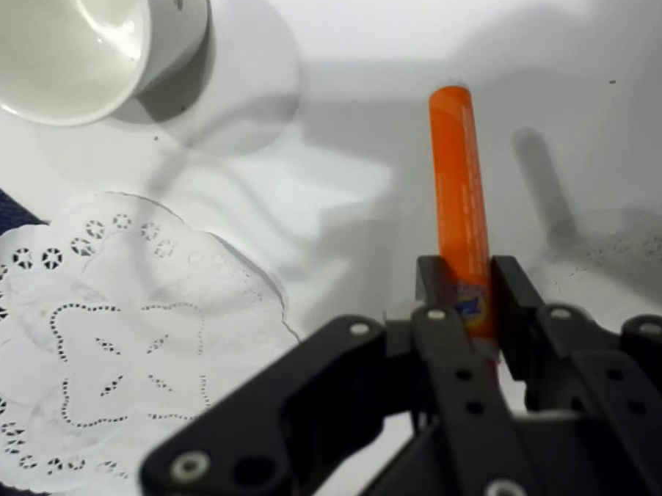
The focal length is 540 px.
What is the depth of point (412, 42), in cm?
29.0
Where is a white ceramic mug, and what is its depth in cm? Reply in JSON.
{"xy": [64, 36], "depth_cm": 27.2}
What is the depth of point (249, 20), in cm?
29.3
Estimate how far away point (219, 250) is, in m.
0.349
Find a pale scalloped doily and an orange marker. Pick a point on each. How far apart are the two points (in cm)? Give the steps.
Pale scalloped doily: pixel (117, 321), depth: about 36.2 cm
Orange marker: pixel (459, 194), depth: about 18.2 cm
Gap across the image: about 21.3 cm
Depth gap = 36.2 - 18.2 = 18.0 cm
Total distance = sqrt(gap across the image^2 + depth gap^2) = sqrt(21.3^2 + 18.0^2) = 27.9 cm
